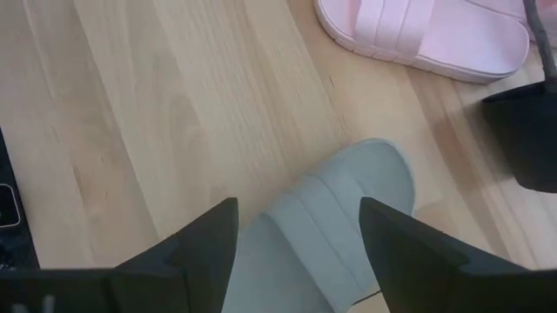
If the gripper moved sideways into the pink slide @ 447,37, which side of the gripper, right or left, would lead into the contact, as the camera sees it? Right.
If a card slides sideways across the lens and the pink slide @ 447,37 is still visible after the grey slide @ 285,259 is hidden, which side did the card come from, left or right? Left.
If this photo were printed on thin paper and viewed from the back against a light, which side would the black pot @ 519,109 be on, left or right? Left.
